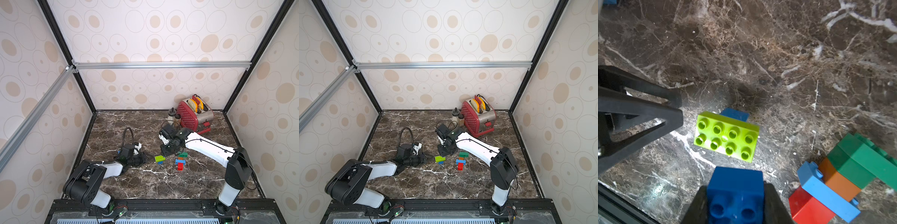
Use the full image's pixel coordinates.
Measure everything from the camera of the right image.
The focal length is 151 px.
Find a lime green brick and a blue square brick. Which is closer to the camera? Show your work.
Lime green brick: pixel (726, 136), depth ≈ 15.1 cm
Blue square brick: pixel (737, 205), depth ≈ 8.1 cm
Comparison: 8.1 < 15.1
Answer: blue square brick
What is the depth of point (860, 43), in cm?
16.5
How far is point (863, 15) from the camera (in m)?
0.161
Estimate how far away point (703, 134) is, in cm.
15.7
